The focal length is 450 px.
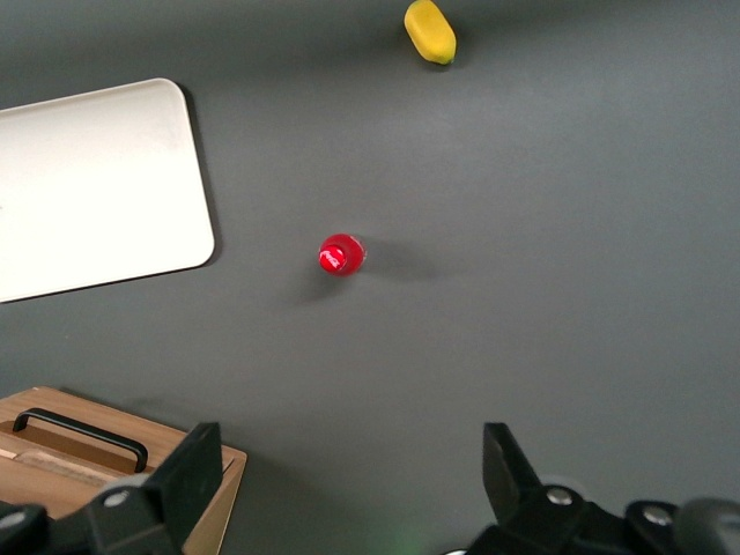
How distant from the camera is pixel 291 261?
25.38 inches

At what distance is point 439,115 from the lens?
2.046 feet

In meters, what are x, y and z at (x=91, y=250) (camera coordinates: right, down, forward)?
(-0.415, -0.041, 0.648)

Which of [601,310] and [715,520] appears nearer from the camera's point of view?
[715,520]

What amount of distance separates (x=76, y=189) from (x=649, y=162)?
2.696 ft

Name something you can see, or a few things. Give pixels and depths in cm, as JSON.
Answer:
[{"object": "cabinet", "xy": [213, 526], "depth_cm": 59.9}]

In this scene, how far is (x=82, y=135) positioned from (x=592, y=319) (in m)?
0.782

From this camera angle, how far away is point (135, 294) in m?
0.653

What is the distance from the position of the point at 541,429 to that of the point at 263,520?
446 mm

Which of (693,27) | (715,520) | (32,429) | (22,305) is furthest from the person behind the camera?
(22,305)

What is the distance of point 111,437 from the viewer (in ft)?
1.844

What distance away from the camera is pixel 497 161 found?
2.060 feet

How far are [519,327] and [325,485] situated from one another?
1.230 feet

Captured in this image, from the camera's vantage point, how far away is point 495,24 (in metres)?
0.613

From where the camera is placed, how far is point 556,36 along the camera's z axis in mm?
613

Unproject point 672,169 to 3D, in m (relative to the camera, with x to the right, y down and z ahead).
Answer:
(0.421, -0.155, 0.626)

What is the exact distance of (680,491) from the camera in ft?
2.177

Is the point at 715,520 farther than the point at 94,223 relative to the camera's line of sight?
No
